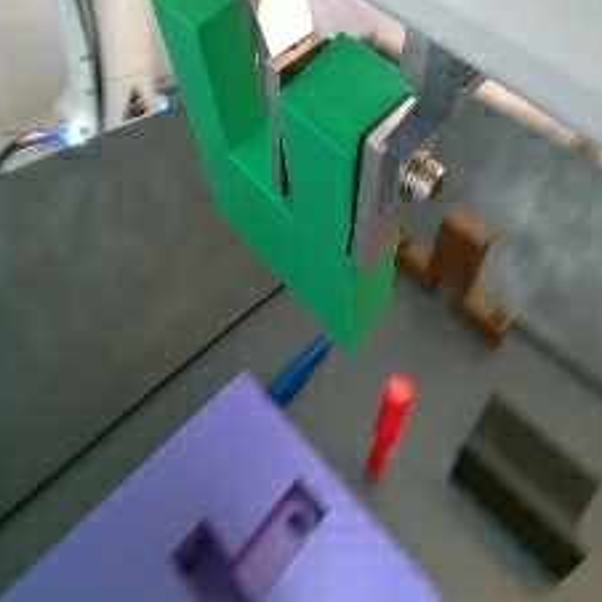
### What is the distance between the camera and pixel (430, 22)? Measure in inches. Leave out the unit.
2.9

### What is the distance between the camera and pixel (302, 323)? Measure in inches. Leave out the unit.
21.3

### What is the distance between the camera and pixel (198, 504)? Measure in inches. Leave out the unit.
13.4

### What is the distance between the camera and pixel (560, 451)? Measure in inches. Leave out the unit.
17.0

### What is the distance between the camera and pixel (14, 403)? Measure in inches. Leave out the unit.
14.7

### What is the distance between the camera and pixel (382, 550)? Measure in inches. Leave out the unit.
13.3

